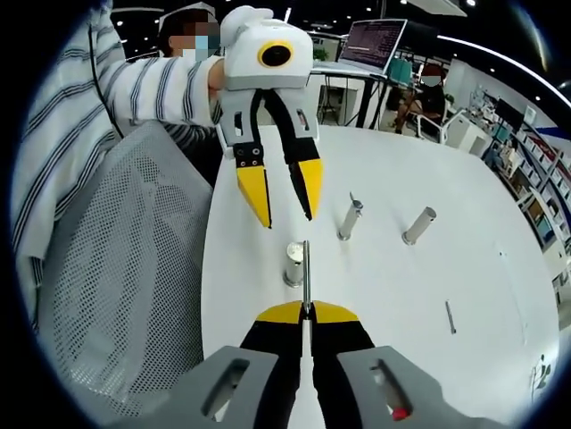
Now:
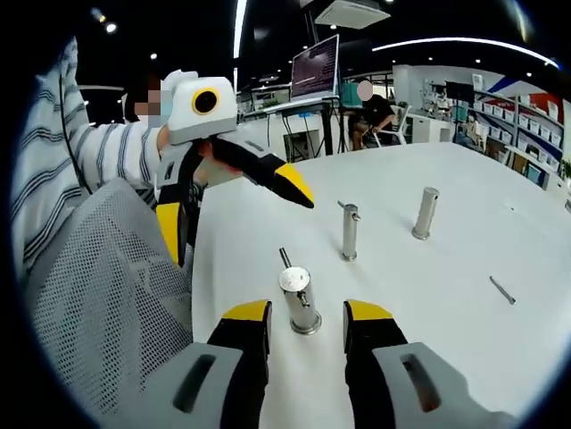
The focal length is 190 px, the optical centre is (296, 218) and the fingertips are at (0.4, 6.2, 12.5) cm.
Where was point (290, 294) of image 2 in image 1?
[291, 260]
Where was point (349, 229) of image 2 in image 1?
[350, 219]
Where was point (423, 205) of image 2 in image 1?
[418, 220]
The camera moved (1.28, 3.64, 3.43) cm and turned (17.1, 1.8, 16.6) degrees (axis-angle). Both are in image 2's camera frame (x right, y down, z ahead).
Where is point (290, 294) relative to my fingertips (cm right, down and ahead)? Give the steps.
In image 1: (291, 260)
Lens distortion: small
With the camera's turn undone = (291, 260) rotated by (-17.1, -1.8, -16.6) degrees = (307, 325)
Shift in y = 325 - 294 = 31 px
Pixels from centre = 325 - 218 = 107 px
Depth = (focal length · move down - pixels from centre · move ahead) / shift = (190 · 3.64 - 107 · 3.43) / 31 = (691.6 - 367.01) / 31 = 324.59 / 31 = 10.5 cm
Right of the camera ≈ -0.4 cm
Down from the camera ≈ 4.4 cm
Offset = (right, down, depth) - fingertips = (-0.4, 4.4, 10.5) - (0.4, 6.2, 12.5) = (-0.8, -1.8, -2.0) cm
Between the fingers? maybe
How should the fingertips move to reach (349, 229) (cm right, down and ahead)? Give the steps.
In image 1: (350, 219)
Lens distortion: small
With the camera's turn undone = (350, 219) rotated by (-17.1, -1.8, -16.6) degrees = (352, 261)
Shift in y = 261 - 229 = 32 px
Pixels from centre = 261 - 218 = 43 px
Depth = (focal length · move down - pixels from centre · move ahead) / shift = (190 · 3.64 - 43 · 3.43) / 32 = (691.6 - 147.49) / 32 = 544.11 / 32 = 17.0 cm
Right of the camera = (x - centre x) · depth / focal length = (349 - 296) · 17.0 / 190 = 4.7 cm
Down from the camera = (y - centre y) · depth / focal length = (229 - 218) · 17.0 / 190 = 1.0 cm
Offset = (right, down, depth) - fingertips = (4.7, 1.0, 17.0) - (0.4, 6.2, 12.5) = (4.3, -5.2, 4.5) cm
Between the fingers? no
